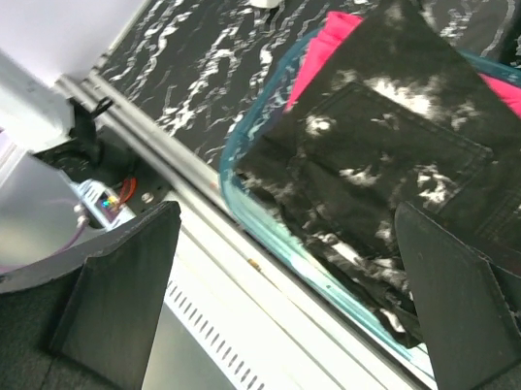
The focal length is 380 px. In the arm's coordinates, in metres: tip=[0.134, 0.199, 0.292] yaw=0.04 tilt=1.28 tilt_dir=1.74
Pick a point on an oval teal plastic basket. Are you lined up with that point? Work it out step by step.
Oval teal plastic basket: at (264, 113)
Going straight down, the gripper lands at: (386, 264)
Error right in the image ≈ -0.127 m
Error up in the image ≈ 0.181 m
Image right, in the arm's axes = (cos(yaw), sin(yaw)) = (cos(0.04), sin(0.04)) = (0.999, 0.040)
Image up, in the arm's axes = (-sin(yaw), cos(yaw)) = (-0.040, 0.999)
Move = error right * image right + error up * image up = -0.127 * (0.999, 0.040) + 0.181 * (-0.040, 0.999) = (-0.134, 0.176) m
Goal = tip + move = (0.134, 0.199) + (-0.134, 0.176) = (0.000, 0.375) m
Length of the move = sqrt((-0.134)^2 + 0.176^2) = 0.221 m
Lined up (within 0.02 m)? 0.221 >= 0.02, so no
